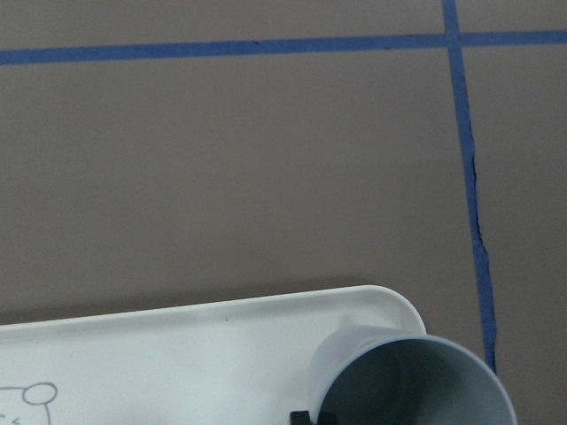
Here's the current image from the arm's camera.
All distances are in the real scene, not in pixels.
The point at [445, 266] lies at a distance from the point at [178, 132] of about 192 mm.
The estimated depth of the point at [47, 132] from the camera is 257 mm.
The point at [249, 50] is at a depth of 272 mm.
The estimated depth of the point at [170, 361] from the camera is 246 mm.
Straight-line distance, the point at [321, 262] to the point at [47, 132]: 190 mm.
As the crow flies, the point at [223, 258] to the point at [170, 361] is 68 mm.
